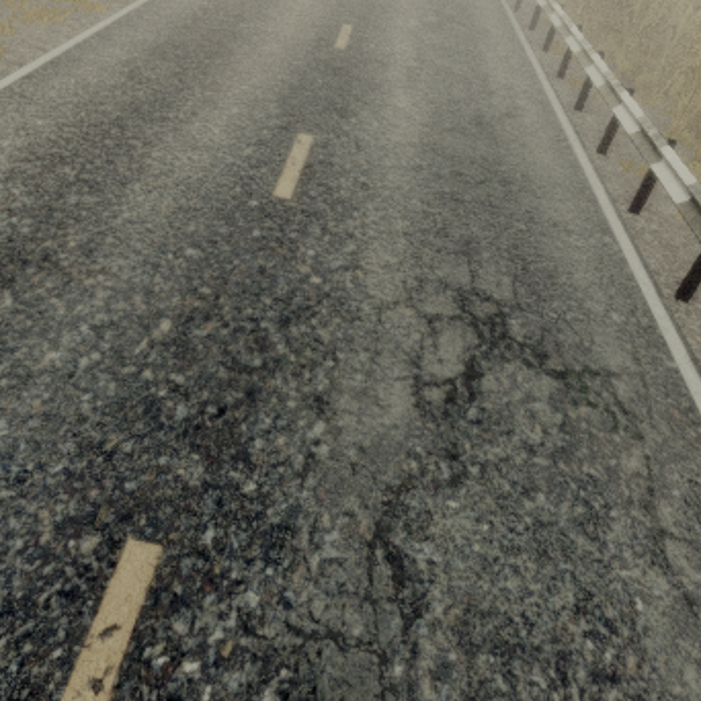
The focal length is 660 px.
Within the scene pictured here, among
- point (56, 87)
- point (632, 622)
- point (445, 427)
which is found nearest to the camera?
point (632, 622)

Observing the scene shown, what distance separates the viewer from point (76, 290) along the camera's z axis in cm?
463

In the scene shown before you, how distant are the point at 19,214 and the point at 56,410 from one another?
2457mm

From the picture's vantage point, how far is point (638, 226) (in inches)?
320

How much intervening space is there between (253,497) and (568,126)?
8.96m

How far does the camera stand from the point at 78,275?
188 inches

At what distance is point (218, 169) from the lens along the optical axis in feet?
21.8

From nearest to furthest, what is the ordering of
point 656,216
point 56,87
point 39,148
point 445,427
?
1. point 445,427
2. point 39,148
3. point 56,87
4. point 656,216

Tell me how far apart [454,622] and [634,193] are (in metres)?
7.50

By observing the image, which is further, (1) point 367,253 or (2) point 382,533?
(1) point 367,253

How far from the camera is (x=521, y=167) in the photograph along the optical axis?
27.8 ft

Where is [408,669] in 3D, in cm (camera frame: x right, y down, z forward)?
(26, 144, 288)

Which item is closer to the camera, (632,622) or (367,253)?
(632,622)

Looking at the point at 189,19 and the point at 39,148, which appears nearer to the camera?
the point at 39,148

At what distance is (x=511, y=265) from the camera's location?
20.6 feet

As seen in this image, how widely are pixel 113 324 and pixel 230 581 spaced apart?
2.13 m

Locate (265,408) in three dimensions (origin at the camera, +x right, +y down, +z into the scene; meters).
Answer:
(-0.53, 0.37, 4.02)

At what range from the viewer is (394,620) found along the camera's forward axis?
10.1ft

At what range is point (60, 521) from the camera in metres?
3.09

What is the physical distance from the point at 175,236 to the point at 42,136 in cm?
238

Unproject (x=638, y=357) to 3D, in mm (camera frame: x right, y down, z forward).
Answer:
(2328, 82, 5533)

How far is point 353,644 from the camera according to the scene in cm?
292

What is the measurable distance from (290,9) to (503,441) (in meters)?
11.2
